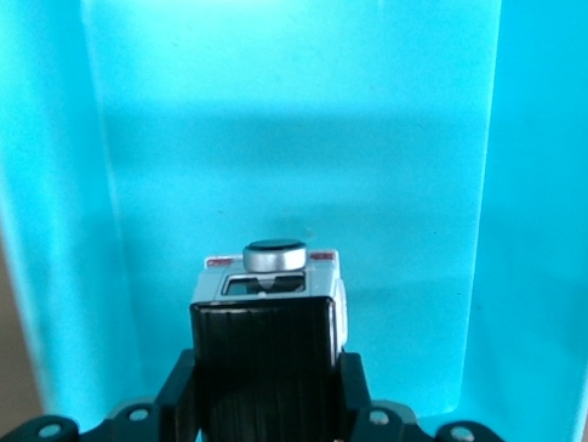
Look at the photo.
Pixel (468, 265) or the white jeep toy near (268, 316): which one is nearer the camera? The white jeep toy near (268, 316), by the look of it.
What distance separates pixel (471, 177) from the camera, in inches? Estimated at 11.1 inches.
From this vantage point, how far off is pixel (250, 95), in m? The camera is 0.248 metres from pixel (250, 95).
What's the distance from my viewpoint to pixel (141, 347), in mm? I'd estimate 280 millimetres.
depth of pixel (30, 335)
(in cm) The camera is 17.9 centimetres from pixel (30, 335).
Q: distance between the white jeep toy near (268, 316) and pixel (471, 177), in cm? Straight line: 19.0 centimetres.
